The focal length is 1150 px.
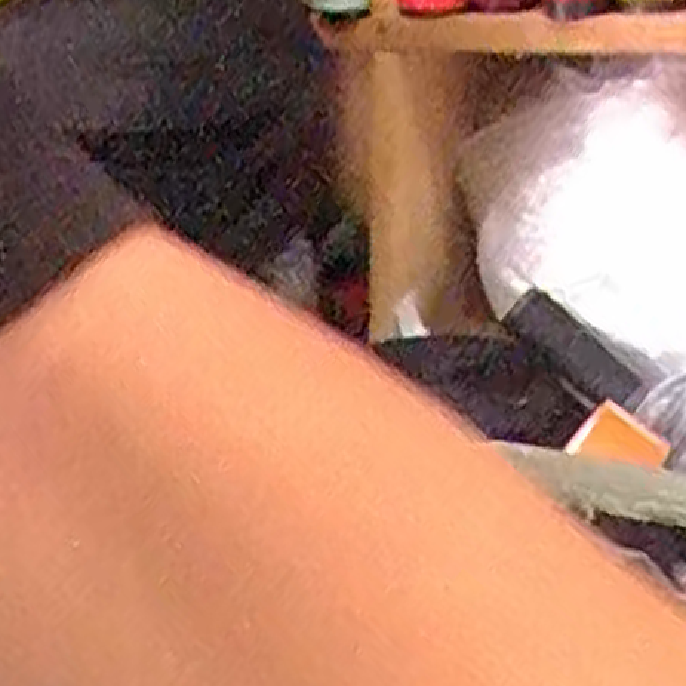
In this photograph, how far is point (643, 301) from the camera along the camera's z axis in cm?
86.5

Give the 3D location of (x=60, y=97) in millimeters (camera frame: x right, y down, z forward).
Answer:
(-248, -215, 992)

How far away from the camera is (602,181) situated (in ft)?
2.74

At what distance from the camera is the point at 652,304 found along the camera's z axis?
2.834ft

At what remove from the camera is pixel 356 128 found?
85.7 cm

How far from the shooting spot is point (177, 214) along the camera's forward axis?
3.196 feet

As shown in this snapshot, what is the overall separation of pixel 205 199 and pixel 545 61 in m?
0.31

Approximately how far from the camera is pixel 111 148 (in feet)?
3.23

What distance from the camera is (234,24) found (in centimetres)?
89.0

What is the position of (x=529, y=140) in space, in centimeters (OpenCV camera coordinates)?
(13.5, -14.7, 84.0)

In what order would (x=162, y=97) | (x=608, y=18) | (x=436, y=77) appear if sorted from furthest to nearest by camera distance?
(x=162, y=97), (x=436, y=77), (x=608, y=18)

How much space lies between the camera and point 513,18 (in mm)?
793

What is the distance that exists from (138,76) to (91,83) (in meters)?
0.05

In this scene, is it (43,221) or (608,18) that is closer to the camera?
(608,18)

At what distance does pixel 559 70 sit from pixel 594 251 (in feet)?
0.47

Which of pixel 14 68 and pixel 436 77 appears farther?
pixel 14 68

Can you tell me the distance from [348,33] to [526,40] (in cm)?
12.7

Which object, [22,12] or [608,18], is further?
[22,12]

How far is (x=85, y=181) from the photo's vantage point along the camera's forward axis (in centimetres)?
100.0

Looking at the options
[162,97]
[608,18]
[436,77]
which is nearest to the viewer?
[608,18]

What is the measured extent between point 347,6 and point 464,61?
0.303 feet

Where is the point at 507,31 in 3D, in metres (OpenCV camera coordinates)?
(0.113, -0.216, 0.801)

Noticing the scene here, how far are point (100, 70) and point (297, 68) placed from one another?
0.20 m
